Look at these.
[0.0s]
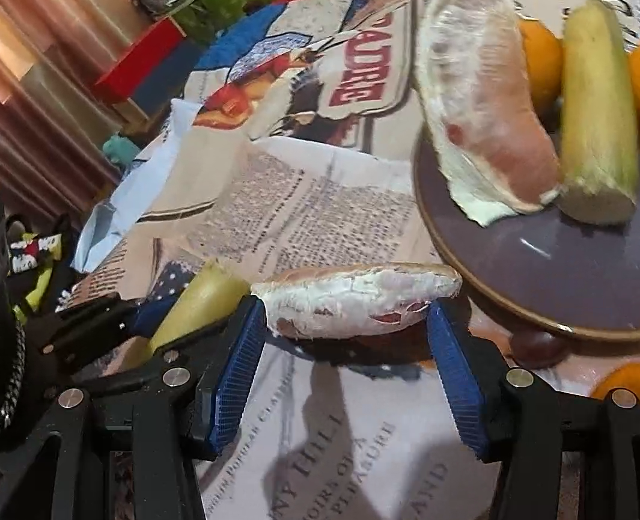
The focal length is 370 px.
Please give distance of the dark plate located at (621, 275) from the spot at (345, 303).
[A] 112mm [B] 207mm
A
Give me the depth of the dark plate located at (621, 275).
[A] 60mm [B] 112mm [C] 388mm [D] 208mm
B
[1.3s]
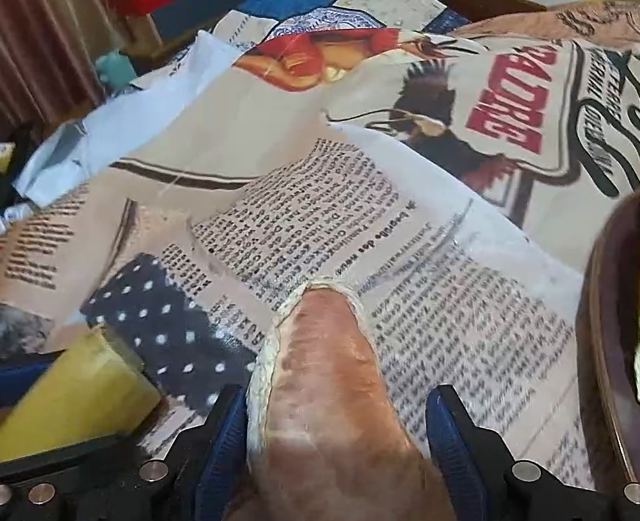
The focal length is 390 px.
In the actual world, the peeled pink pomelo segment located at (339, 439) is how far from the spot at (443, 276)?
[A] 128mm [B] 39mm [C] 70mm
C
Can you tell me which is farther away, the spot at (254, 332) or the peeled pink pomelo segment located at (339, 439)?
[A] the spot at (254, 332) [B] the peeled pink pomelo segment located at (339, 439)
A
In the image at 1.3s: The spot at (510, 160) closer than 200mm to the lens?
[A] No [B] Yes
B
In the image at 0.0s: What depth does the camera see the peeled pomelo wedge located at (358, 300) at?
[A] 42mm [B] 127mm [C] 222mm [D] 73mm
B
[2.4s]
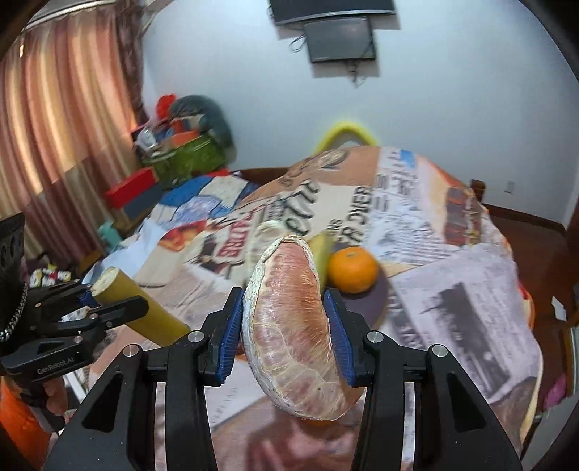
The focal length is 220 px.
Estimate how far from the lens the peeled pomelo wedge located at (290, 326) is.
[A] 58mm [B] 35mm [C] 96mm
C
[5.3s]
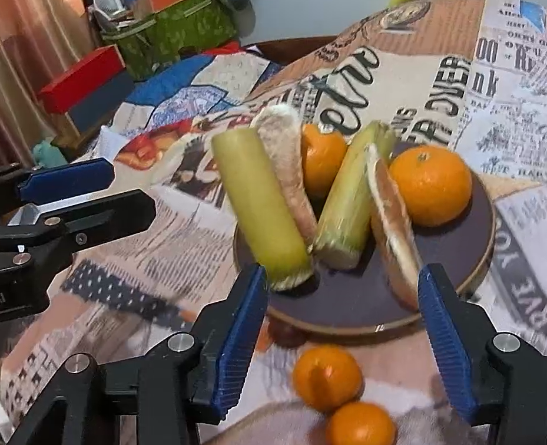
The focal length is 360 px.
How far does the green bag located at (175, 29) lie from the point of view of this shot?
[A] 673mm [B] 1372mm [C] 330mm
B
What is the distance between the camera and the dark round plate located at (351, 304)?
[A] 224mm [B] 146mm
A
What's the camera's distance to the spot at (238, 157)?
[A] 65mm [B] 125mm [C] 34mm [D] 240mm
D
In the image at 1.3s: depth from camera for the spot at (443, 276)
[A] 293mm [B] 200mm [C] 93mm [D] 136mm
D
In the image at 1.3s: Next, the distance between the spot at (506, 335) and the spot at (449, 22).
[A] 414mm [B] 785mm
B
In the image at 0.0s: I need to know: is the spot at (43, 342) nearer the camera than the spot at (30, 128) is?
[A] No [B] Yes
B
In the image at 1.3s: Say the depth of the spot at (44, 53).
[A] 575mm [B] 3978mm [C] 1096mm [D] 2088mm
C
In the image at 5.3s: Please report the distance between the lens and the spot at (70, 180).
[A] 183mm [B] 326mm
A
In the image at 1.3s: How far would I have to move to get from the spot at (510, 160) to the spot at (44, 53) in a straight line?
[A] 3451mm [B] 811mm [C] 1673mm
C
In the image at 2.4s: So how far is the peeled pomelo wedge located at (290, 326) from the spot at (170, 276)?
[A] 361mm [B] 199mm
A
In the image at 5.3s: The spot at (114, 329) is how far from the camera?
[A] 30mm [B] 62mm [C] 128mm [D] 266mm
D
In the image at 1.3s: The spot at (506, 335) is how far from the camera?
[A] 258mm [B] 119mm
B
